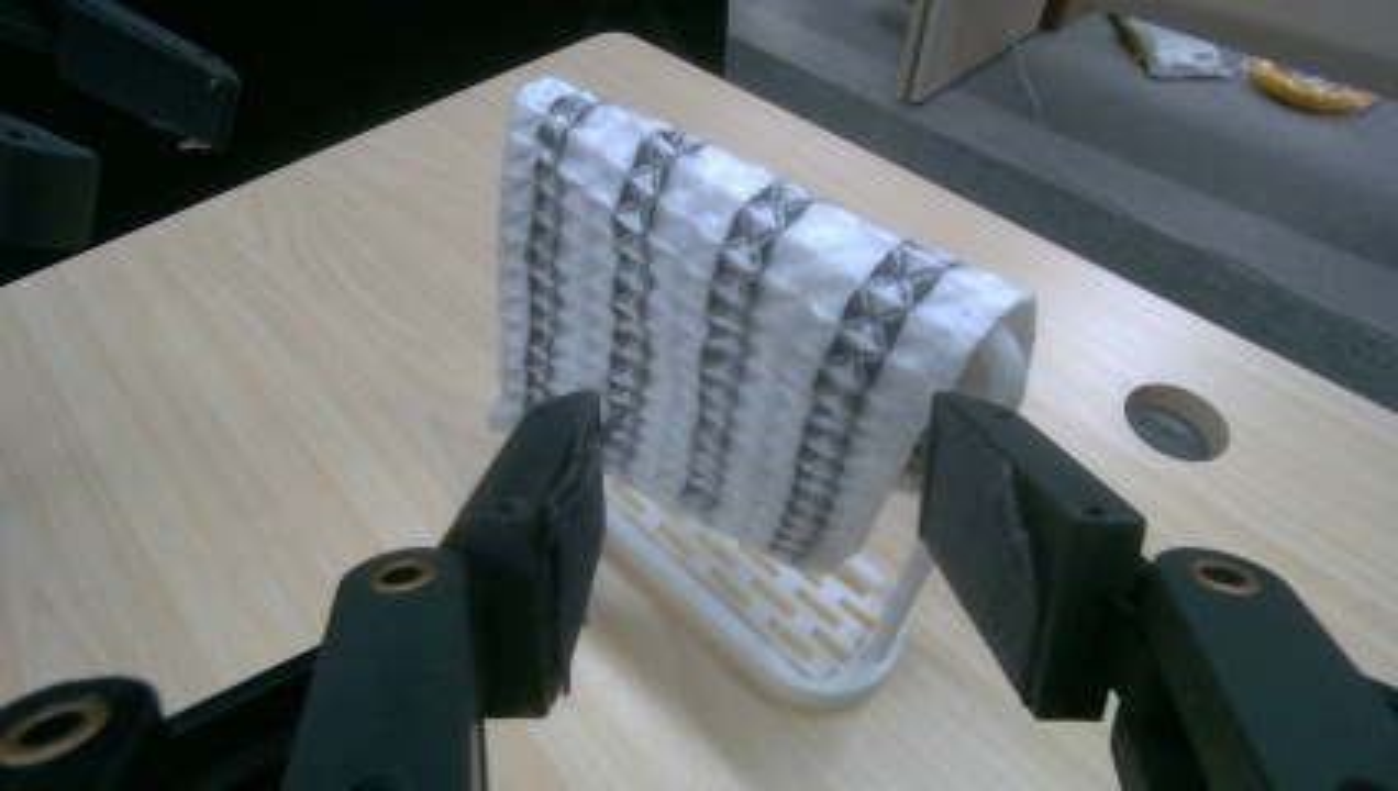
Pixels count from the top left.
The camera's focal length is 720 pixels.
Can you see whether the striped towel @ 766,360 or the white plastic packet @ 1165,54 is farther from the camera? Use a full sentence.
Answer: Between the striped towel @ 766,360 and the white plastic packet @ 1165,54, the one lying at greater depth is the white plastic packet.
